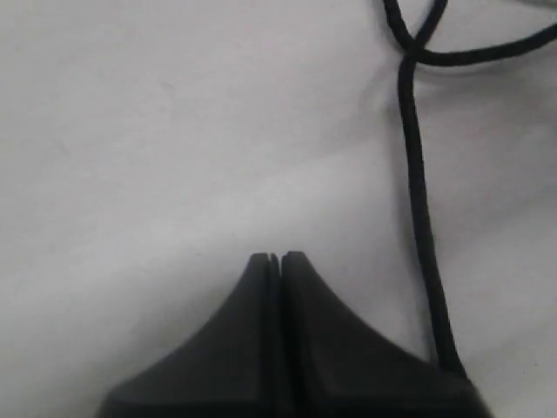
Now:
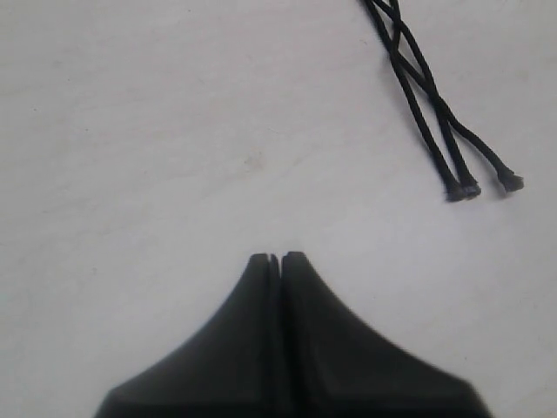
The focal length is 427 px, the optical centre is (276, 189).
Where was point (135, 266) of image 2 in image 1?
out of view
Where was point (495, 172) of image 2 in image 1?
out of view
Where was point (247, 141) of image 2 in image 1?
[146, 273]
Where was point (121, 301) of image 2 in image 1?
out of view
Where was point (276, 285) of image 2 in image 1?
on the gripper
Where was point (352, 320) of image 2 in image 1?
on the gripper
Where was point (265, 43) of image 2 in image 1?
[197, 37]
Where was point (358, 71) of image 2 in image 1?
[375, 99]
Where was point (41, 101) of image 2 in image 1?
out of view
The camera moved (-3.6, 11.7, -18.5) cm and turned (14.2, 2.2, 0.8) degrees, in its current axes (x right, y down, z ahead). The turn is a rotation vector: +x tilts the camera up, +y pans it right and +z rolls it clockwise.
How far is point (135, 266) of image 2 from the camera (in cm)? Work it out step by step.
Match in image 1: out of view, so can't triangulate
Depth ≈ 29.2 cm
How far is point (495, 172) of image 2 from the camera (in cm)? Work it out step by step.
Match in image 1: out of view, so can't triangulate
Depth ≈ 36.8 cm
